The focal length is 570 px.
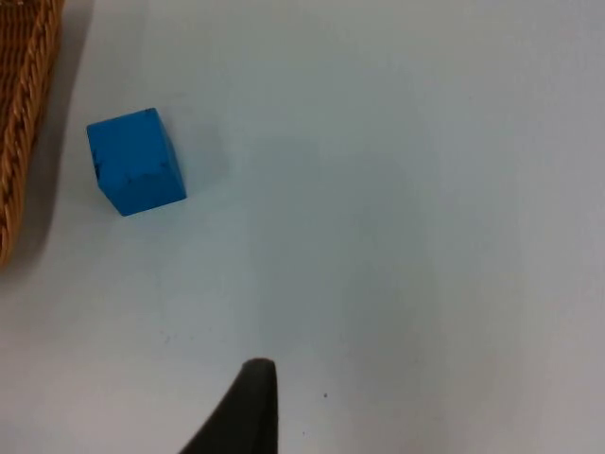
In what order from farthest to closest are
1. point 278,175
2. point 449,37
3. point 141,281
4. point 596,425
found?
point 449,37 → point 278,175 → point 141,281 → point 596,425

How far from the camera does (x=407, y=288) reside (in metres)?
0.40

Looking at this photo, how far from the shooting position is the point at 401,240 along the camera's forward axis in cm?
41.1

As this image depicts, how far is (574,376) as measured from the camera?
37.2 centimetres

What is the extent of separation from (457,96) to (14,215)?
0.33 metres

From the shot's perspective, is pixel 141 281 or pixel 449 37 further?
pixel 449 37

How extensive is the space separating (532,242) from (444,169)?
0.08 metres

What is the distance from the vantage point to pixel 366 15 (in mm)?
489

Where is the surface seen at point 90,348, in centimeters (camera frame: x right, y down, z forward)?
(-14.2, 7.1, 39.0)

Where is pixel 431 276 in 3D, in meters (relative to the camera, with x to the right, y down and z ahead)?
(0.090, 0.023, 0.401)

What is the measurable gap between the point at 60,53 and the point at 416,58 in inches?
11.63

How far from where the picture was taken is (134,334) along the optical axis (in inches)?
15.46

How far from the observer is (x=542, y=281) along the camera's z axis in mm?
397

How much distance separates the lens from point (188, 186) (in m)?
0.43

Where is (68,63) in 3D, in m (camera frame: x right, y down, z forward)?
(-0.193, -0.149, 0.481)

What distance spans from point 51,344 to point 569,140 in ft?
1.31

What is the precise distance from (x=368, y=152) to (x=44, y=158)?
249 millimetres

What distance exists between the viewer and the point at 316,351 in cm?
38.4

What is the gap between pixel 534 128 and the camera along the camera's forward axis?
0.44 m

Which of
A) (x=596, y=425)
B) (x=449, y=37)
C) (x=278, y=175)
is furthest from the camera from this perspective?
(x=449, y=37)

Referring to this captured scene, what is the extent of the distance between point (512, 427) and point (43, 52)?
404mm

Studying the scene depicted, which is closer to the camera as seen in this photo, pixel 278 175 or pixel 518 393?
pixel 518 393

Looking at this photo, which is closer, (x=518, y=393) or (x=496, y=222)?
(x=518, y=393)
